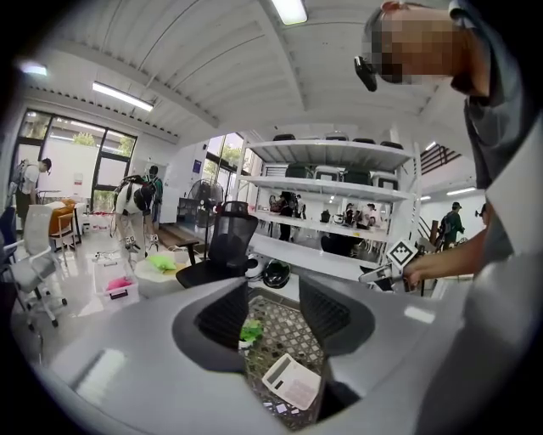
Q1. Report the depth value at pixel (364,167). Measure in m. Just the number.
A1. 1.43

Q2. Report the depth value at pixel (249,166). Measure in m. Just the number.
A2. 7.12

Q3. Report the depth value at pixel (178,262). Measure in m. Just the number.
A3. 1.45

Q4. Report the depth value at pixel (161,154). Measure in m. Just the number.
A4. 2.70

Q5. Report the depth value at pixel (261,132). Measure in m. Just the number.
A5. 5.87

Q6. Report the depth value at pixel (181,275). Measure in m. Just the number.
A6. 0.88

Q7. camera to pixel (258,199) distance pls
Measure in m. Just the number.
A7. 2.06

